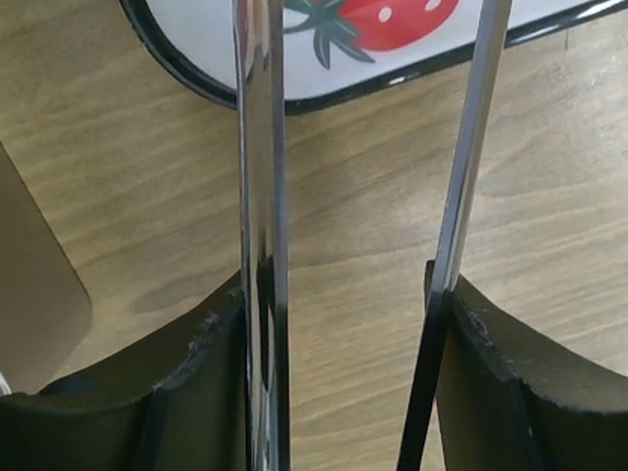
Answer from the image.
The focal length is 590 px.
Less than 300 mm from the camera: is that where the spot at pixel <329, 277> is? Yes.
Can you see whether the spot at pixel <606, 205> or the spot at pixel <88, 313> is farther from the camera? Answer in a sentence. Comparing how far the spot at pixel <606, 205> and the spot at pixel <88, 313> are from the camera, the farther is the spot at pixel <88, 313>.
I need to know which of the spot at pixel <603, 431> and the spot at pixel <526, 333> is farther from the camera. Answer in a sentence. Comparing how far the spot at pixel <603, 431> and the spot at pixel <526, 333> are from the camera, the farther is the spot at pixel <526, 333>.
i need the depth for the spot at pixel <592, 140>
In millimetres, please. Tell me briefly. The depth of the spot at pixel <592, 140> is 187 mm.
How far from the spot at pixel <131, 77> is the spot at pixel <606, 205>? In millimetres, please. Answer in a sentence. The actual distance between the spot at pixel <606, 205> and the spot at pixel <131, 77> is close to 165 mm.
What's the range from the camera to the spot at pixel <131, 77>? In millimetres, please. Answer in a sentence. The range from the camera to the spot at pixel <131, 77> is 192 mm.
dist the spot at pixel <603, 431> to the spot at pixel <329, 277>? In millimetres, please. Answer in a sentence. The segment joining the spot at pixel <603, 431> and the spot at pixel <329, 277> has a length of 171 mm.
